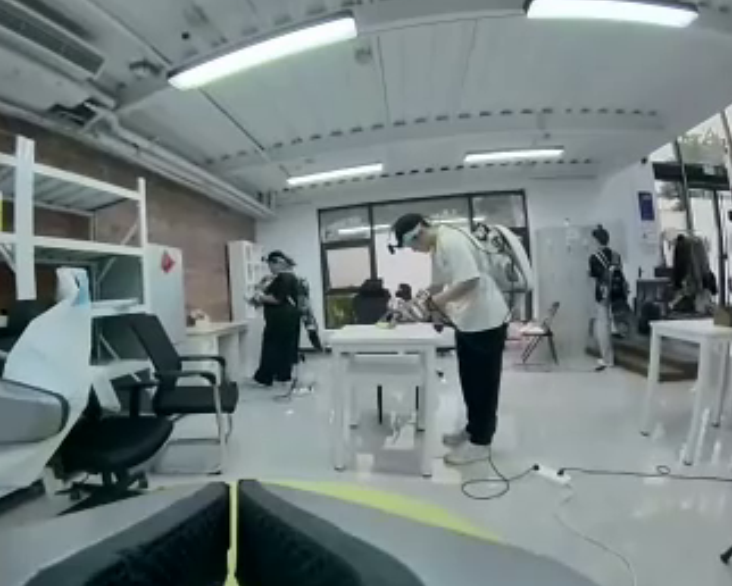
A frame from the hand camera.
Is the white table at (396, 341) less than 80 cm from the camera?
nope
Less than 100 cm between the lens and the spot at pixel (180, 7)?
nope
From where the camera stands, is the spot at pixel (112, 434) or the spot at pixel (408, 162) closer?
The spot at pixel (112, 434), it seems.
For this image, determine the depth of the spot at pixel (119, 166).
Depth: 281 cm.
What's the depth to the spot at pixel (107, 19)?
135 cm or so.
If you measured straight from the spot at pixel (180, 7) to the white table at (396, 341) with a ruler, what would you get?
Around 255 cm.
